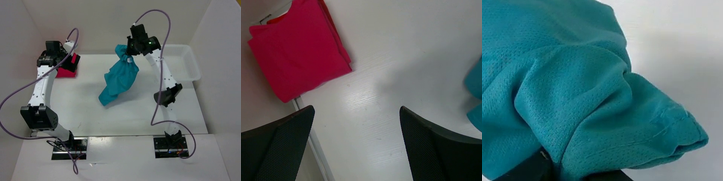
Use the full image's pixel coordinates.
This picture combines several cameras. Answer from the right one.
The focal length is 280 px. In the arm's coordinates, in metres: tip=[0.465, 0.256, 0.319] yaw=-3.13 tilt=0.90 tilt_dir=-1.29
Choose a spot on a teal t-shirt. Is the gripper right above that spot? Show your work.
Teal t-shirt: at (549, 92)
Spot straight below the gripper: (641, 105)
Gap right in the picture ≈ 0.006 m, after correcting for the viewing angle (in raw pixels, the point is left of the landing spot)
Gap up in the picture ≈ 0.021 m
Picture right, in the arm's axes = (cos(yaw), sin(yaw)) = (cos(-3.13), sin(-3.13)) = (-1.000, -0.012)
Picture up, in the arm's axes = (-sin(yaw), cos(yaw)) = (0.012, -1.000)
Move = gap right × picture right + gap up × picture up = 0.006 × (-1.000, -0.012) + 0.021 × (0.012, -1.000) = (-0.006, -0.021) m
Goal = tip + move = (0.465, 0.256) + (-0.006, -0.021) = (0.459, 0.235) m
Length of the move = √((-0.006)² + (-0.021)²) = 0.022 m
Lined up (within 0.02 m)? 0.022 ≥ 0.02, so no
